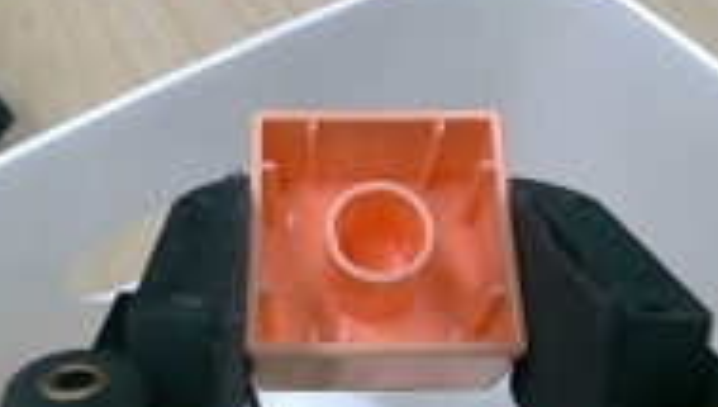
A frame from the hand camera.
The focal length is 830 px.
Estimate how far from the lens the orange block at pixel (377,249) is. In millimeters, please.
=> Along the camera's viewing axis, the orange block at pixel (377,249) is 112 millimeters out.
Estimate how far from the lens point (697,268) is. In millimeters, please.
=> Along the camera's viewing axis, point (697,268) is 201 millimeters out.
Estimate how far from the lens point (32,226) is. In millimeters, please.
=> Along the camera's viewing axis, point (32,226) is 169 millimeters out.
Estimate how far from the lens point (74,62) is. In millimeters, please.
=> Along the camera's viewing axis, point (74,62) is 371 millimeters out.
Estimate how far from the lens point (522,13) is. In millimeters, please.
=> Along the camera's viewing axis, point (522,13) is 197 millimeters out.
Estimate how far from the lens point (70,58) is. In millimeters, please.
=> Along the camera's viewing axis, point (70,58) is 372 millimeters out.
